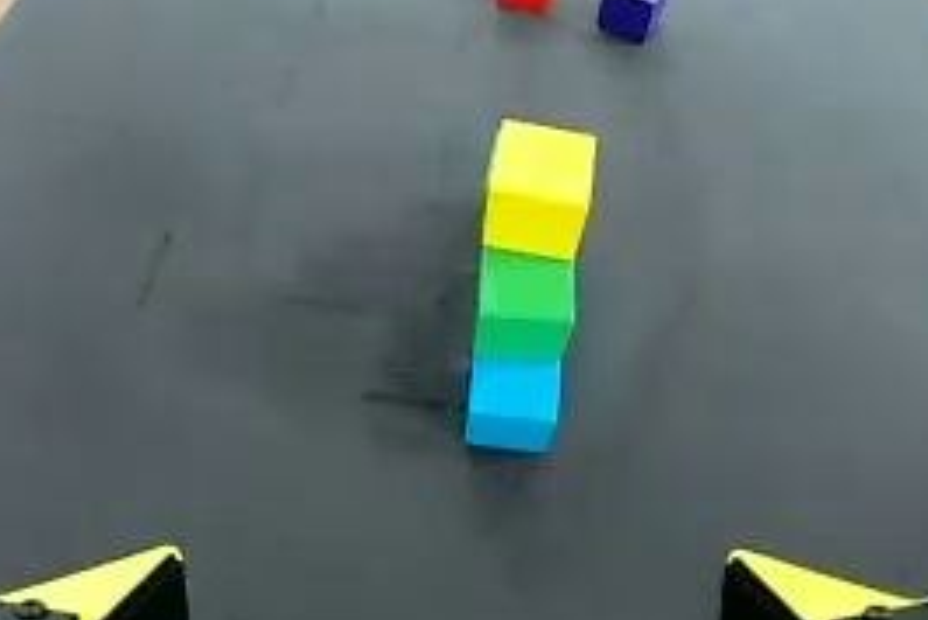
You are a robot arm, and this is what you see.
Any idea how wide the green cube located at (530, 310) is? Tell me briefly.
That'd be about 30 mm.
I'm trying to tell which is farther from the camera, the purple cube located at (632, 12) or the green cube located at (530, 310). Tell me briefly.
That would be the purple cube.
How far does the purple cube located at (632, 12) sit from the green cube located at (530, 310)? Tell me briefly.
Somewhere around 235 mm.
